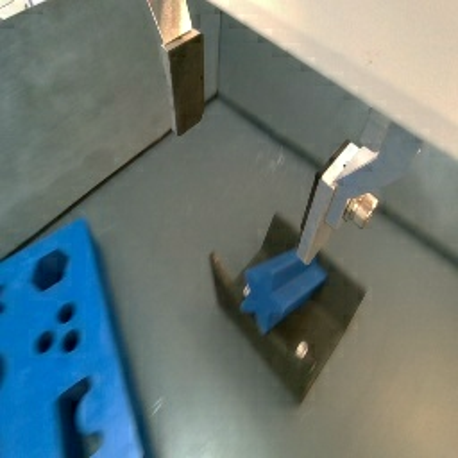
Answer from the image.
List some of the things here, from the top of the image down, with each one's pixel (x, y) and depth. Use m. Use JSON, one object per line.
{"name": "blue star-shaped block", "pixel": [279, 285], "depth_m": 0.244}
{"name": "black metal bracket", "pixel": [297, 349], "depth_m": 0.284}
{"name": "blue board with holes", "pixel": [65, 394], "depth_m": 0.249}

